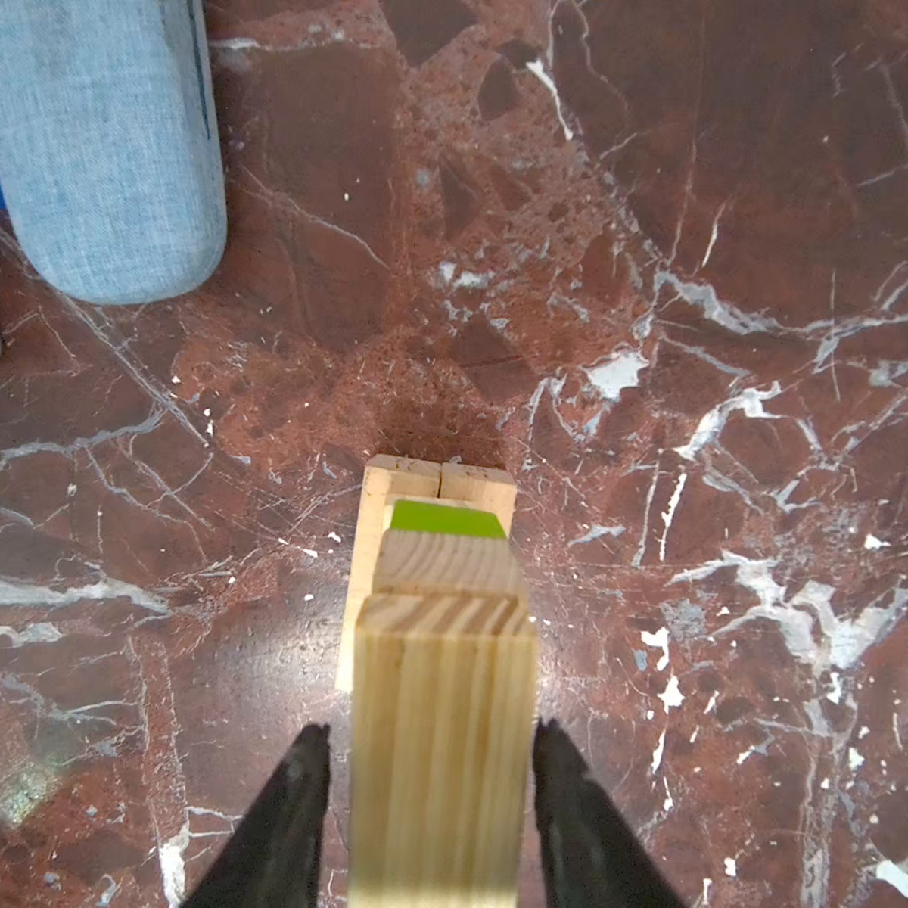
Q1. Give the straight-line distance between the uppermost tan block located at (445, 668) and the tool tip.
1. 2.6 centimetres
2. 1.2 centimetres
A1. 1. 2.6 centimetres

